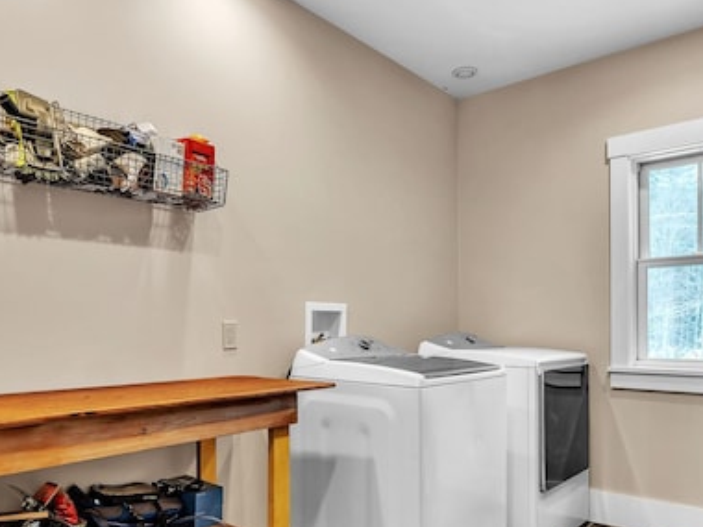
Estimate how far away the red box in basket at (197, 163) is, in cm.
205.9
